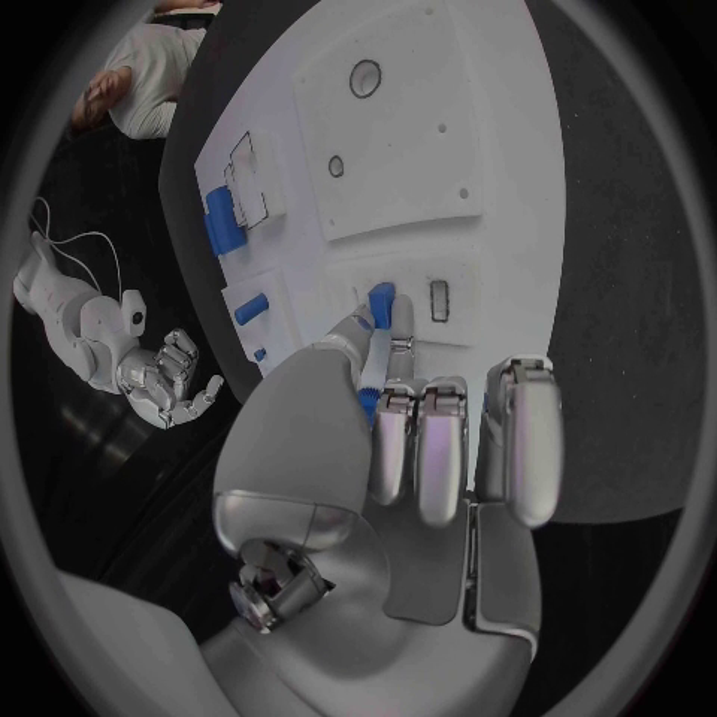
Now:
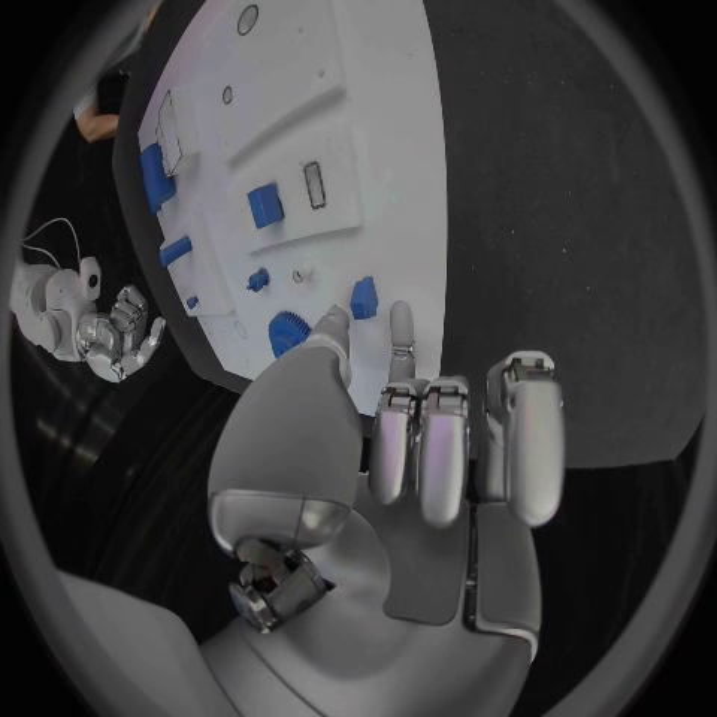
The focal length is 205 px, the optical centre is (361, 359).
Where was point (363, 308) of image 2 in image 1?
moved
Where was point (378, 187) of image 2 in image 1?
[497, 316]
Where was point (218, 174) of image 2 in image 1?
[311, 244]
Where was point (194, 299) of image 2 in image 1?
[262, 352]
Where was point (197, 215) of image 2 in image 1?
[279, 279]
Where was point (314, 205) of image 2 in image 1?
[435, 319]
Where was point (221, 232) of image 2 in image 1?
[308, 302]
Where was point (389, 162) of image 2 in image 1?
[511, 297]
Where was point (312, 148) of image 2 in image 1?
[444, 267]
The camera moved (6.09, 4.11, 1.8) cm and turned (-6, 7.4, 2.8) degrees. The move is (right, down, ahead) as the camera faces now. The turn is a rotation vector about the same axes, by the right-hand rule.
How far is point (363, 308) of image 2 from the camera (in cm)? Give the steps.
In image 1: it moved, so can't triangulate
Depth by eye ≈ 12.7 cm
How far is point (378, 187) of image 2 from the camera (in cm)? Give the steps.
In image 1: (497, 316)
Lens distortion: too large to triangulate
Depth by eye ≈ 10.2 cm
